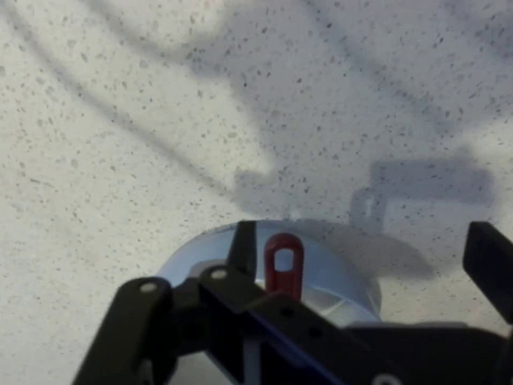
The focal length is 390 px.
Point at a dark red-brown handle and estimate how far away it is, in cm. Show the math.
Pixel: (284, 281)
Edges: (264, 265), (303, 267)
Size in pixels = √((303 - 264)² + (267 - 265)²) = 39 px
Physical size ≈ 1.9 cm
Distance from the camera = focal length · physical size / size in pixels = 390 · 1.9 / 39 = 19.0 cm
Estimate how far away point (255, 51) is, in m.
0.199
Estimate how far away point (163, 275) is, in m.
0.251
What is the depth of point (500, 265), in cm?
13.5
